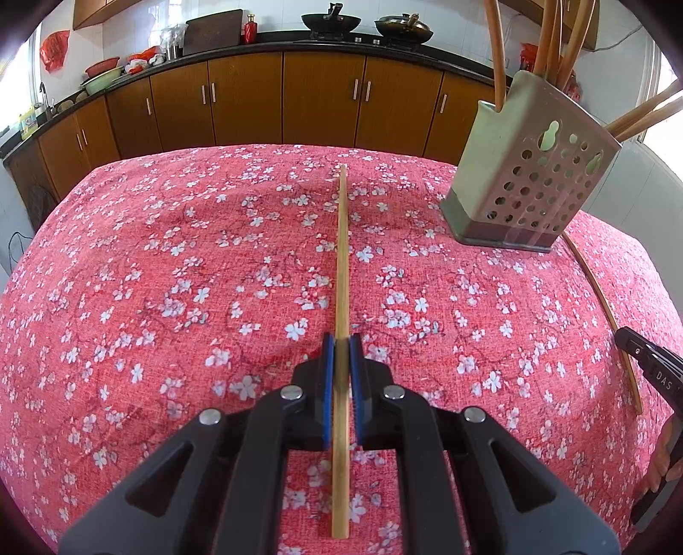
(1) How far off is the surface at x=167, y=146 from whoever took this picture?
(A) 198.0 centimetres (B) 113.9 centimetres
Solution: B
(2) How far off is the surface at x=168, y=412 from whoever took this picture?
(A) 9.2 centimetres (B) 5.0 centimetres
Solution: A
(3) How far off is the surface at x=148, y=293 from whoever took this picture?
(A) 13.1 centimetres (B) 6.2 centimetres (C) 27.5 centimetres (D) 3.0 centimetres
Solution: A
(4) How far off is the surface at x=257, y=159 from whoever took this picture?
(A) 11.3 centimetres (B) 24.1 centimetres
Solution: B
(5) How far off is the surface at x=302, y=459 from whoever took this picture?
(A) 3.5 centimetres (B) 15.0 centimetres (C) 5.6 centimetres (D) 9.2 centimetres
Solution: D
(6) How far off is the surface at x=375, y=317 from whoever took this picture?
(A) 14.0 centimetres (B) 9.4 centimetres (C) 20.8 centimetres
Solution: A
